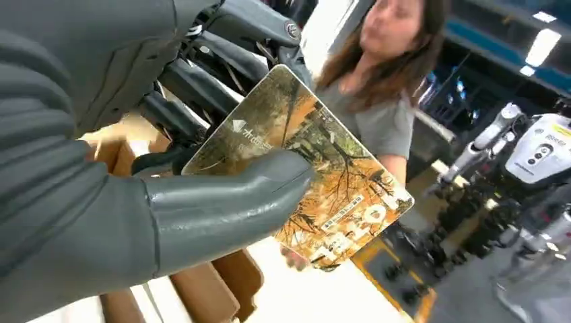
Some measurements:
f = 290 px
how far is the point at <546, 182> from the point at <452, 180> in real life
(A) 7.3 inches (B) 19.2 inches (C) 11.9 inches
B
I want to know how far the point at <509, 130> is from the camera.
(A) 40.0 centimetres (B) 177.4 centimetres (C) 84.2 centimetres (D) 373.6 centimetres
B
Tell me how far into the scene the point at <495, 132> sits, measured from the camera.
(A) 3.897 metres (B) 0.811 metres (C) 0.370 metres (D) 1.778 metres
D
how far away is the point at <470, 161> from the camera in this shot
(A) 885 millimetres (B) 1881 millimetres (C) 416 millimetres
B
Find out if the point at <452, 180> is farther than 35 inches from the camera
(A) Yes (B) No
A
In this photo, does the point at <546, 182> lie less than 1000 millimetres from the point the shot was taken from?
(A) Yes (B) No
B
